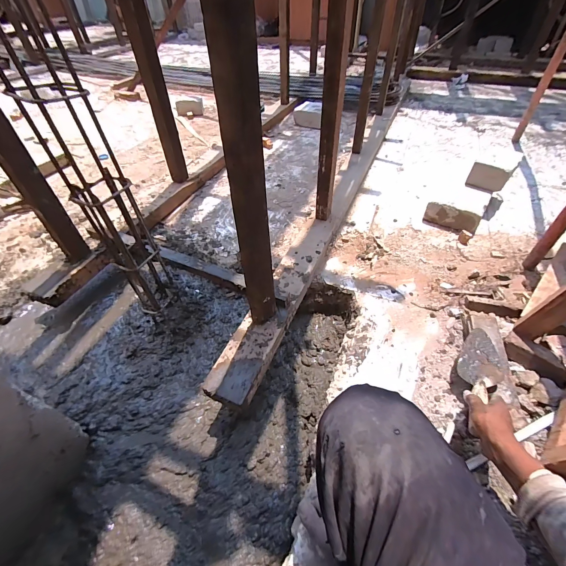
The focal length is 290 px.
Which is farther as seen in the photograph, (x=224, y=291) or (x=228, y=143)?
(x=224, y=291)

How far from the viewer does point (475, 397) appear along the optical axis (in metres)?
0.573

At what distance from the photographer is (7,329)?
3.123ft

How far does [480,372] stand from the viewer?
69.0 cm

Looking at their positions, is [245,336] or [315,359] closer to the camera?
[245,336]

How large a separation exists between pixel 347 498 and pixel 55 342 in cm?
102.4

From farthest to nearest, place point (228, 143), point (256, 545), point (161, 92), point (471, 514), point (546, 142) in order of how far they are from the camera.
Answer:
point (546, 142) → point (161, 92) → point (256, 545) → point (228, 143) → point (471, 514)

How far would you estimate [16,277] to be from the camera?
105.3 cm

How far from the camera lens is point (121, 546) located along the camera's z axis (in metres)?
0.645

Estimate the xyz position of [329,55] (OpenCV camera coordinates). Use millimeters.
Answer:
(122, -602, 776)

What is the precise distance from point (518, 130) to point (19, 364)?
255.2 cm

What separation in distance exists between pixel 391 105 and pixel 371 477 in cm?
224.9

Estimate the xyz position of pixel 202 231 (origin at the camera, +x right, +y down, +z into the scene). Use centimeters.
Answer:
(-33.2, -21.1, 121.2)

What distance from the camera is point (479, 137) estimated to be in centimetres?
176.0

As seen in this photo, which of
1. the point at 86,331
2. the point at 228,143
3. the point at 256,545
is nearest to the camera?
the point at 228,143

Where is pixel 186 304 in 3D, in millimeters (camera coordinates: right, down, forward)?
(-349, 77, 1060)

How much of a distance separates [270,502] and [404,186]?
1.372 m

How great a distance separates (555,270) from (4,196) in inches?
85.44

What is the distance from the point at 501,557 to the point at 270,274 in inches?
22.95

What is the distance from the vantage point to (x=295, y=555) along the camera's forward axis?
21.37 inches

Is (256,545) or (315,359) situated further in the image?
(315,359)

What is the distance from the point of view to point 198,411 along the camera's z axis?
0.850m

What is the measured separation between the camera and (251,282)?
27.59 inches
